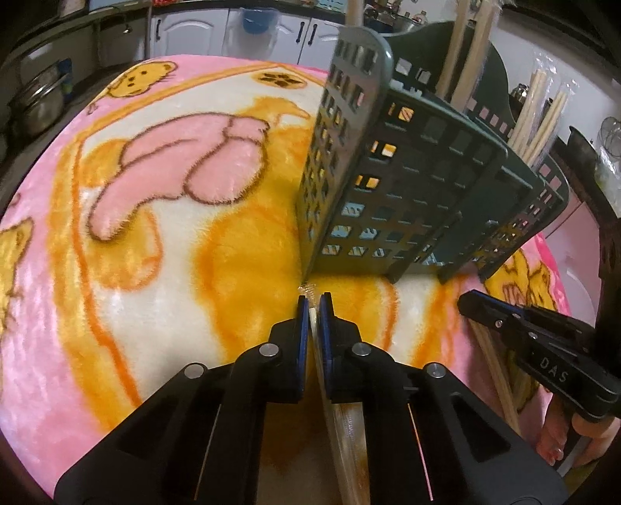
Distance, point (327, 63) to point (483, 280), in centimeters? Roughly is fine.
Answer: 131 centimeters
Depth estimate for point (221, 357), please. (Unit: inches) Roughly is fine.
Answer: 4 inches
